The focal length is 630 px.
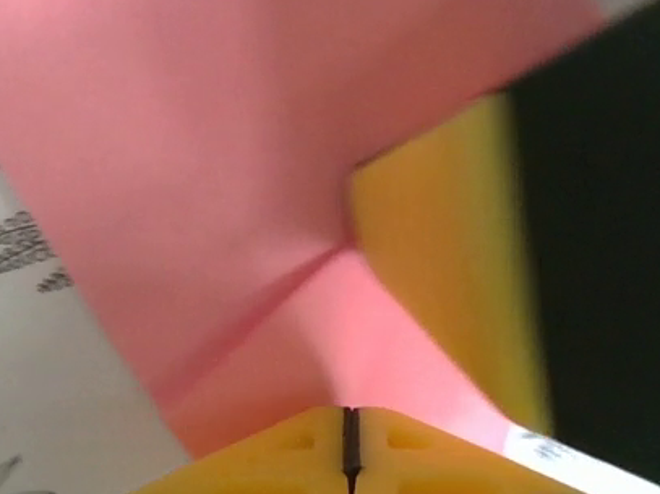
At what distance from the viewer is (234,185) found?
93 millimetres

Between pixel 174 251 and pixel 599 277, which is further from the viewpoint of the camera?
pixel 174 251

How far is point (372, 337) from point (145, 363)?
0.118 ft

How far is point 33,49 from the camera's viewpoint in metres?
0.081

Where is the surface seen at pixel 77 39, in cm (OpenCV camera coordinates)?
(-3.4, -2.8, 8.2)

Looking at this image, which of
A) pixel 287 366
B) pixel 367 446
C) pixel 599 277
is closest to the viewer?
pixel 599 277

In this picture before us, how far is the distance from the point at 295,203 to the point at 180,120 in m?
0.021

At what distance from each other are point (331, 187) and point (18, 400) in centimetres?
5.4

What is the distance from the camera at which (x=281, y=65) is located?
0.092 metres

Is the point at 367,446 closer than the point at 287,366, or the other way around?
the point at 367,446

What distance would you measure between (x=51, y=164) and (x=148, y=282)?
21 millimetres

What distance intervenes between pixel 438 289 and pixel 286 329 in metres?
0.035

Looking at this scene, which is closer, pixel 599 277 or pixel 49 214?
pixel 599 277

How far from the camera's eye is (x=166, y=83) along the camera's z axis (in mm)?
87

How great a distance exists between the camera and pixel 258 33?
9.0cm

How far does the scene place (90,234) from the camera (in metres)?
0.087

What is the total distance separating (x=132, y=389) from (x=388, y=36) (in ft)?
0.216

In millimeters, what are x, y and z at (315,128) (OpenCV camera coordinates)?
(-2, -18, 96)

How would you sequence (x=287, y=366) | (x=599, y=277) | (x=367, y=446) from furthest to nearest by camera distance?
(x=287, y=366) → (x=367, y=446) → (x=599, y=277)

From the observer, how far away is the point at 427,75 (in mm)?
101

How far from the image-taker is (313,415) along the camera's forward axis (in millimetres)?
88

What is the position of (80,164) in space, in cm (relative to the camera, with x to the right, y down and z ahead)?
(-3.4, -1.1, 8.5)

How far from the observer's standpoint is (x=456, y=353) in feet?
0.238
